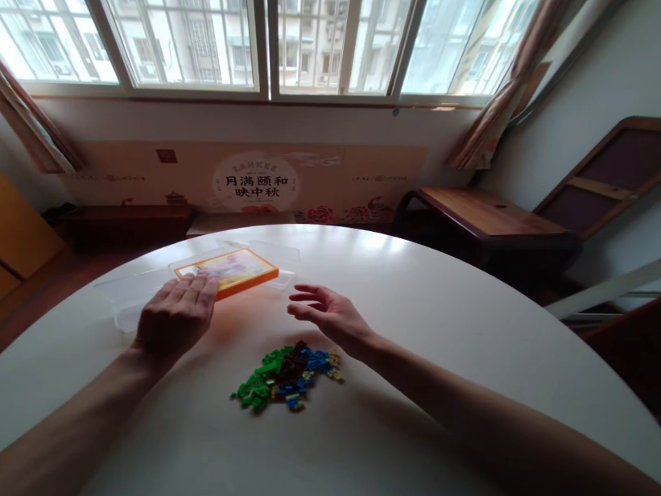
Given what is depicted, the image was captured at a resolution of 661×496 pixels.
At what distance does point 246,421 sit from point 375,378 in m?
0.159

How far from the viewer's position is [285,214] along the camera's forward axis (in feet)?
6.492

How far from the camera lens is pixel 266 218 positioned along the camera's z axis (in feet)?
6.372

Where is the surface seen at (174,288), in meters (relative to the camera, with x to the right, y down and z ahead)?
(-0.196, 0.068, 0.299)

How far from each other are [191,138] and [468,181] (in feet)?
6.350

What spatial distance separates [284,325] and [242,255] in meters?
0.162

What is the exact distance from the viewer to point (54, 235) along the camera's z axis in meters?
1.280

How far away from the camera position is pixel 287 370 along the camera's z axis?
0.301 m

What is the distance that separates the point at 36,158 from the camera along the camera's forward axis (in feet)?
3.950

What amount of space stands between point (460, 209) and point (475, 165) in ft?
2.194

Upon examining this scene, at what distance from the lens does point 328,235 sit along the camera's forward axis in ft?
8.081

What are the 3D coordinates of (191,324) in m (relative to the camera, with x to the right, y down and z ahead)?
(-0.157, 0.115, 0.268)

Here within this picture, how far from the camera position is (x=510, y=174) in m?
1.799

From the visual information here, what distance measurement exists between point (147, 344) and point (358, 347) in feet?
0.763

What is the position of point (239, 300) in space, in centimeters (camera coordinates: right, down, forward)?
(-15.1, 11.4, 40.6)

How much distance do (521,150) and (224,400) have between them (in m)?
2.178

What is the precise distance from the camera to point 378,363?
0.913ft

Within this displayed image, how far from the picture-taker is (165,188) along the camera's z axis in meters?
1.673
